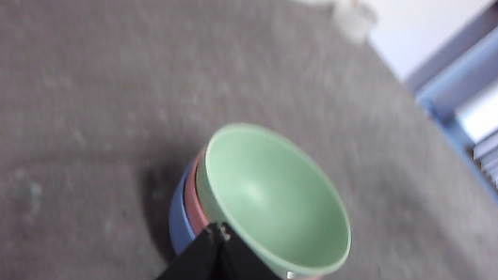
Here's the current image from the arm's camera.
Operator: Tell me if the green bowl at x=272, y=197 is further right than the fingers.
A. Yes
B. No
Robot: A. Yes
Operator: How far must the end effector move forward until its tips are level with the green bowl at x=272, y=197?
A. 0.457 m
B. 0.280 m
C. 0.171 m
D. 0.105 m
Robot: B. 0.280 m
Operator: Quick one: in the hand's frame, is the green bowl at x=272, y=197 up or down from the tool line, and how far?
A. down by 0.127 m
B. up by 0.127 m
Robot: A. down by 0.127 m
